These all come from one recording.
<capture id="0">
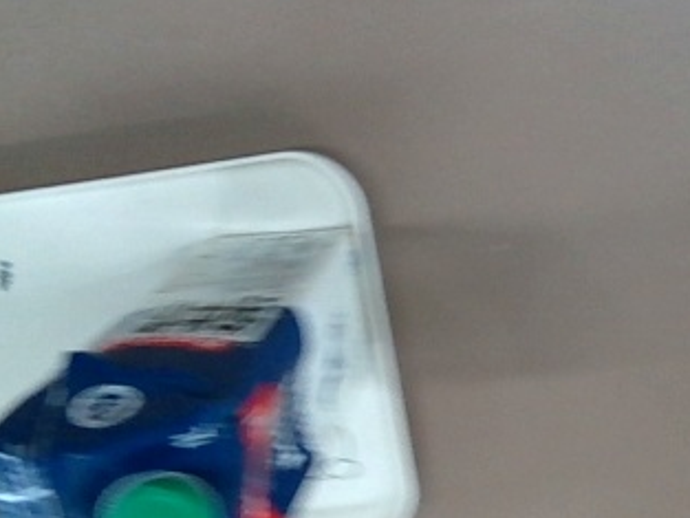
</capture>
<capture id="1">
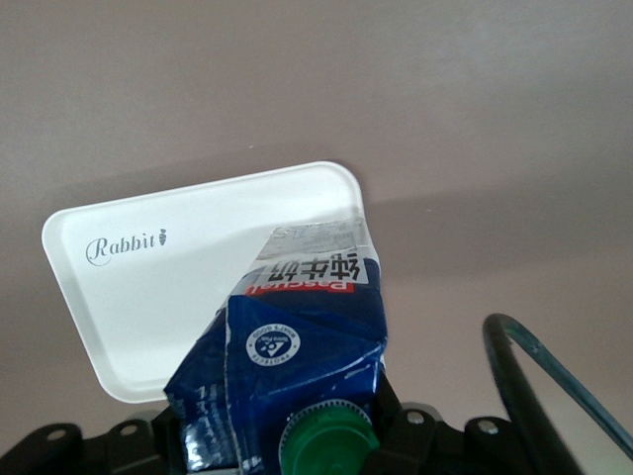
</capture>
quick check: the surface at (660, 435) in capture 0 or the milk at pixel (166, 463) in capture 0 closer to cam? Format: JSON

{"result": "milk at pixel (166, 463) in capture 0"}

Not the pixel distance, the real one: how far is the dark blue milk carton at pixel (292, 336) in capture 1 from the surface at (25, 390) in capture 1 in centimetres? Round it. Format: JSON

{"result_cm": 43}

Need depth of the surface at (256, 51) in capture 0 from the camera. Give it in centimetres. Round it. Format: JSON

{"result_cm": 40}

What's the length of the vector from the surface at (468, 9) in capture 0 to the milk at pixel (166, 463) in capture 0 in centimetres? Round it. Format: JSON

{"result_cm": 24}

